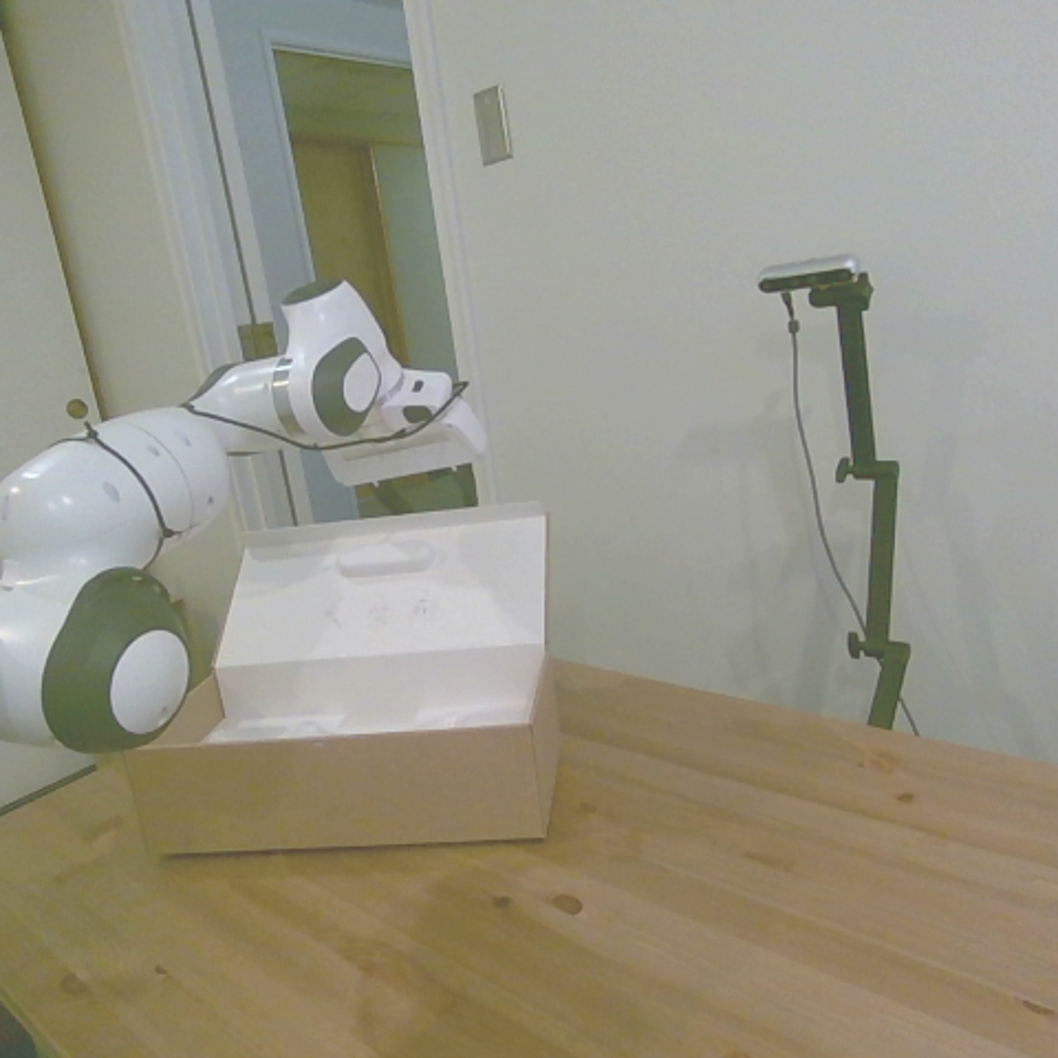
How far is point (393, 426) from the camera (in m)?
0.970
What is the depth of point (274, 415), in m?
0.862
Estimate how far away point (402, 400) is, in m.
0.962
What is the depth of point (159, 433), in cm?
65.4
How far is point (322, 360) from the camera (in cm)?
85.0
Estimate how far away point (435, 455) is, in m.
1.021
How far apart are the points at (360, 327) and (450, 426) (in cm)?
14.8
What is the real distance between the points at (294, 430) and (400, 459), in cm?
18.6
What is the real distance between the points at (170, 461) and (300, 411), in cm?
21.4
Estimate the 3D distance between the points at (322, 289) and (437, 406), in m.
0.169
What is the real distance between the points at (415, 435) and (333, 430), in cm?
15.9
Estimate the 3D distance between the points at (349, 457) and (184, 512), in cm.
39.0
